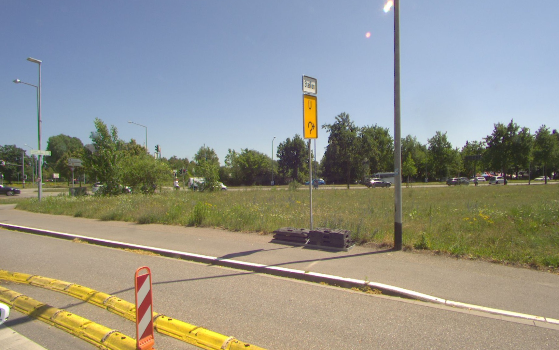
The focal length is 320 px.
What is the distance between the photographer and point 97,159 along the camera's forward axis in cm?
2453

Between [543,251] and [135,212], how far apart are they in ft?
40.9

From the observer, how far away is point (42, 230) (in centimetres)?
1009

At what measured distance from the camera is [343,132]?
44.5 meters

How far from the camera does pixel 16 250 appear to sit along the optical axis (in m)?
7.48

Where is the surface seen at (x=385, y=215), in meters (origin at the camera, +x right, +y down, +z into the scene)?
(3.92, 1.45, 11.65)

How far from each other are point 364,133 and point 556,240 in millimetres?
38623

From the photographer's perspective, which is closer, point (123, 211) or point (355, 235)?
point (355, 235)

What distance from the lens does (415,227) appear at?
8.69m

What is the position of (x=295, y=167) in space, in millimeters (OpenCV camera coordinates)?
(3632, -1516, 71089)

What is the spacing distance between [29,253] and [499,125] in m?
65.1

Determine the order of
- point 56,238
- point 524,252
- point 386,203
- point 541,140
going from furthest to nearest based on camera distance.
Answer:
point 541,140, point 386,203, point 56,238, point 524,252

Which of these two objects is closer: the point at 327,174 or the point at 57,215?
the point at 57,215

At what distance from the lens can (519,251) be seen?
5801mm

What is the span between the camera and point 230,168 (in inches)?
2828

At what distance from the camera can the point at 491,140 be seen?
54443mm

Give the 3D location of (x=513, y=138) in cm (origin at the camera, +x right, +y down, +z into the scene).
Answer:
(3787, -566, 5033)

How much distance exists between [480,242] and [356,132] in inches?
1591

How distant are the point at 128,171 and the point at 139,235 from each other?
1918 centimetres

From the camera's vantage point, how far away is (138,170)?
26031 millimetres

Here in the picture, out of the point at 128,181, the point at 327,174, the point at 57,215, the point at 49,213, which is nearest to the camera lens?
the point at 57,215

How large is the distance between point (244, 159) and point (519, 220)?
196 feet

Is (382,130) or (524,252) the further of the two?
(382,130)
